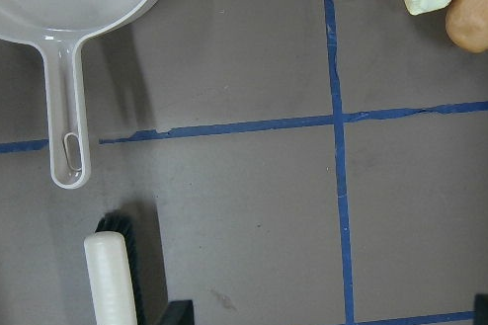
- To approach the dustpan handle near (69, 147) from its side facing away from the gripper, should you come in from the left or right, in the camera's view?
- Left.
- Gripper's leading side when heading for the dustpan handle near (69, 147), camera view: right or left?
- Left.
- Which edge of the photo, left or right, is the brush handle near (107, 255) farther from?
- Right.
